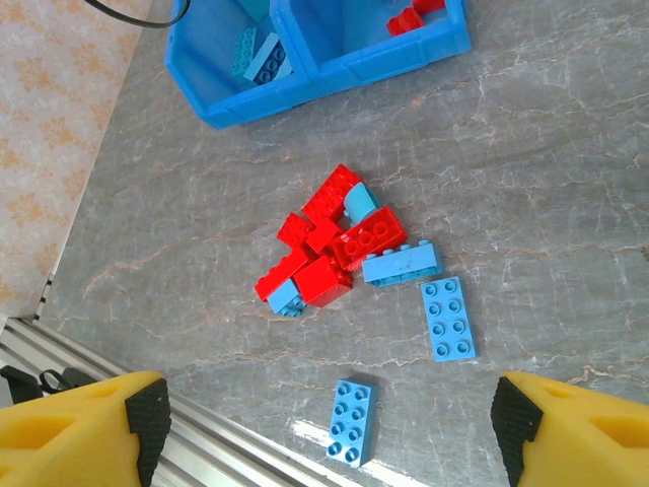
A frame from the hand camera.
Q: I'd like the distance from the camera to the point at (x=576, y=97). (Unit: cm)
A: Depth: 32.8 centimetres.
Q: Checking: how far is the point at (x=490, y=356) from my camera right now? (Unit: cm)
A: The point at (x=490, y=356) sits about 31.0 centimetres away.
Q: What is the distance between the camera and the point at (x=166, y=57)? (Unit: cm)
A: Its depth is about 43.4 centimetres.
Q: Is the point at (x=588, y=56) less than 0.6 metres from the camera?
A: Yes.
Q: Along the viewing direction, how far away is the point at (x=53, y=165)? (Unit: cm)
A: That's 68.3 centimetres.
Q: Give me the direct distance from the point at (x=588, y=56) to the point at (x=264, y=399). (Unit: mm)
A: I'd say 429 millimetres.
